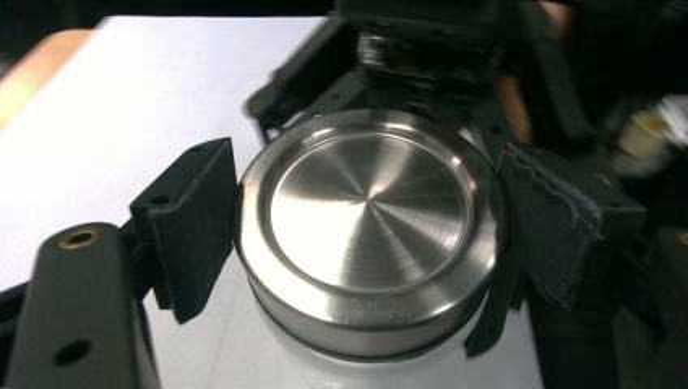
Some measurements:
From this vantage point, how far off is the spot at <179, 203>?
(a) 74 mm
(b) 104 mm
(c) 146 mm
(d) 52 mm
(a) 74 mm
From this vantage point, how far off is the spot at <219, 88>?
(a) 222 mm
(b) 391 mm
(b) 391 mm
From this vantage point, how far off is the spot at <52, 313>?
(a) 16 mm
(b) 52 mm
(c) 35 mm
(d) 24 mm
(b) 52 mm
